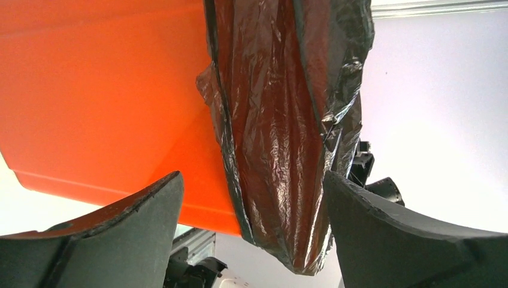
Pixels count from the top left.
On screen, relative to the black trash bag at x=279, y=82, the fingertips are lower.
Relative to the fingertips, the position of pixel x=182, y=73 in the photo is higher.
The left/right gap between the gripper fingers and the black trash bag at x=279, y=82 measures 1.7 cm right.
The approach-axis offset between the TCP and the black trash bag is 5.1 cm.
